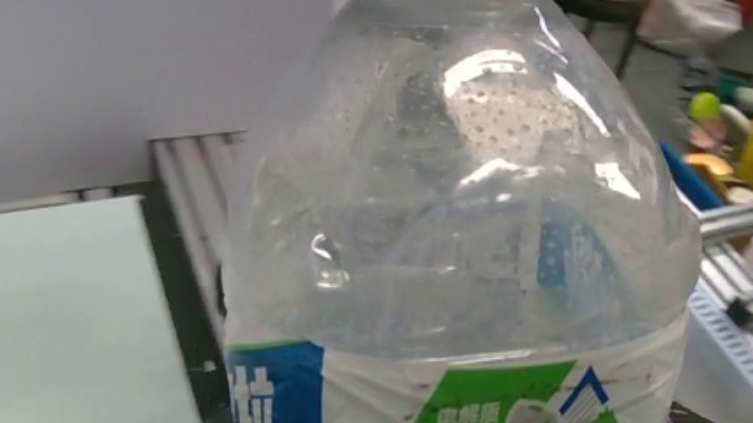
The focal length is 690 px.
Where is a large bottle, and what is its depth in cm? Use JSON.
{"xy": [462, 251], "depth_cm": 7.9}
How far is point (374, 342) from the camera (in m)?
0.078
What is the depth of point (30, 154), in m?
0.668
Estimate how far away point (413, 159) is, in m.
0.081
